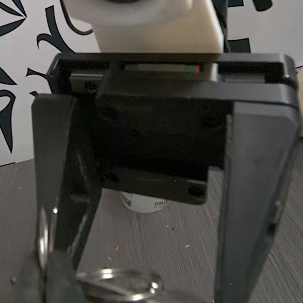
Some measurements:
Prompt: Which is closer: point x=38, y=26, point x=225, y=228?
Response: Of the two, point x=38, y=26 and point x=225, y=228, the one nearest the camera is point x=225, y=228.

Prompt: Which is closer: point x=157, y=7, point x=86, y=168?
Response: Of the two, point x=157, y=7 and point x=86, y=168, the one nearest the camera is point x=157, y=7.

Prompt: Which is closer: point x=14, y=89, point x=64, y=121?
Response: Of the two, point x=14, y=89 and point x=64, y=121, the one nearest the camera is point x=64, y=121.

